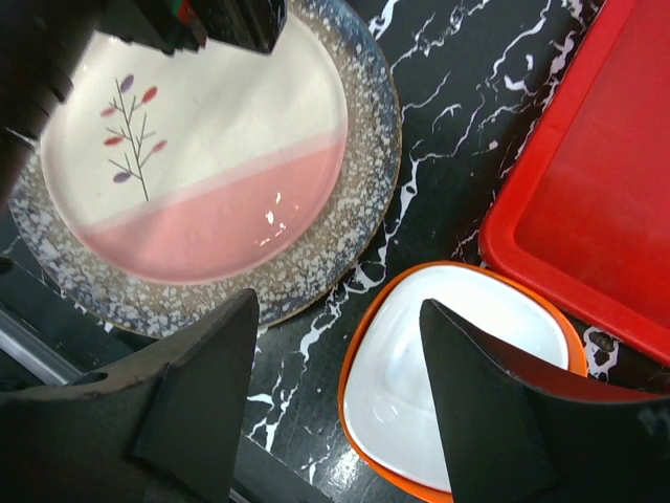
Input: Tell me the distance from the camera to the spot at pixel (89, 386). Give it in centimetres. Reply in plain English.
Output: Relative to the camera, the spot at pixel (89, 386) sits at a depth of 7.0 cm.
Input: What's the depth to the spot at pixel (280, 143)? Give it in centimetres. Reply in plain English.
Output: Relative to the camera, the spot at pixel (280, 143) sits at a depth of 28.4 cm.
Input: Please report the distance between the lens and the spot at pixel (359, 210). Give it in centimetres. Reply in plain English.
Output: In camera coordinates, the spot at pixel (359, 210) has a depth of 26.9 cm.
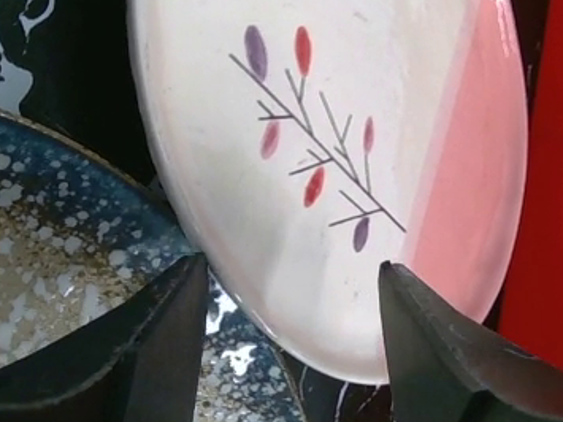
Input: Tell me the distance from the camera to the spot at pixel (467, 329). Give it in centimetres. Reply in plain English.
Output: Relative to the camera, the spot at pixel (467, 329) sits at a depth of 9.8 cm.
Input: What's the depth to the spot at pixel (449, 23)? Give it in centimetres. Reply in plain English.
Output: Relative to the camera, the spot at pixel (449, 23) sits at a depth of 24.8 cm.
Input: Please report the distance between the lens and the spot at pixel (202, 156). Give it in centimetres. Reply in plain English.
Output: In camera coordinates, the spot at pixel (202, 156) has a depth of 15.6 cm.
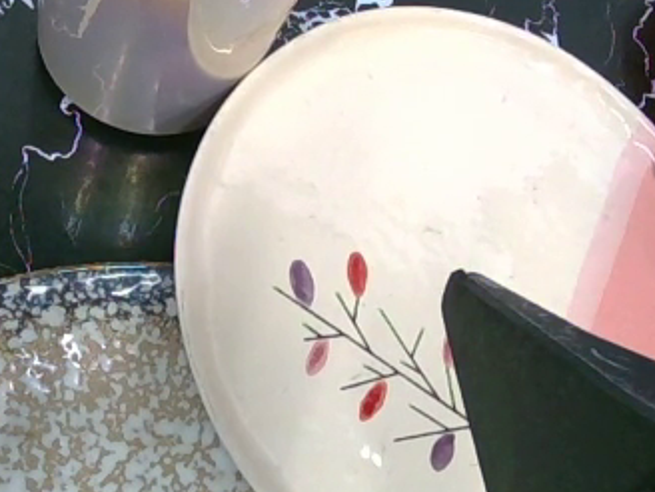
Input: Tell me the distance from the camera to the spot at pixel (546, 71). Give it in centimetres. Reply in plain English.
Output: Relative to the camera, the spot at pixel (546, 71) sits at a depth of 31.2 cm.
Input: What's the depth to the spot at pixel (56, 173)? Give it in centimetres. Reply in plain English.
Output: Relative to the camera, the spot at pixel (56, 173) sits at a depth of 26.7 cm.
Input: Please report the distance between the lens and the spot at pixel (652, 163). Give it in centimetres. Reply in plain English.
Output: In camera coordinates, the spot at pixel (652, 163) has a depth of 32.1 cm.
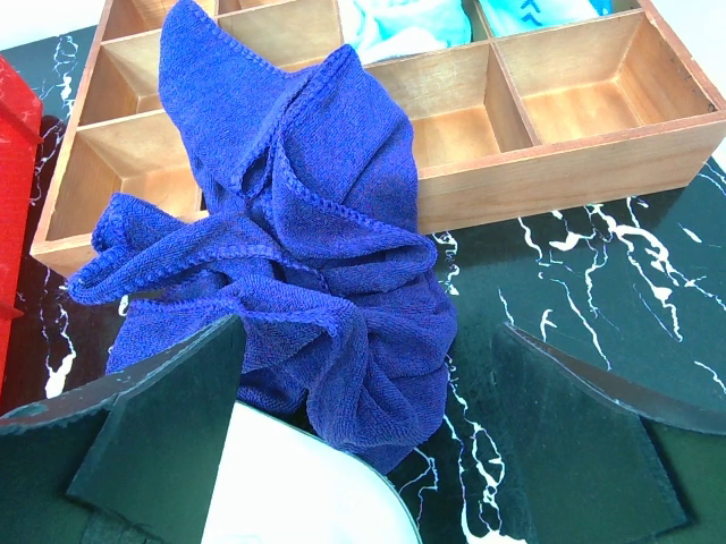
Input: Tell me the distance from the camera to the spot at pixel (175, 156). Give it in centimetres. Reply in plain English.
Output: Relative to the camera, the spot at pixel (175, 156) sits at a depth of 29.0 cm.
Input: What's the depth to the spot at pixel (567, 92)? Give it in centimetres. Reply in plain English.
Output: Relative to the camera, the spot at pixel (567, 92) sits at a depth of 27.7 cm.
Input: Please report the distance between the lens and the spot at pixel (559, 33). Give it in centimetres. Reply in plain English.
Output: In camera coordinates, the spot at pixel (559, 33) has a depth of 24.6 cm.
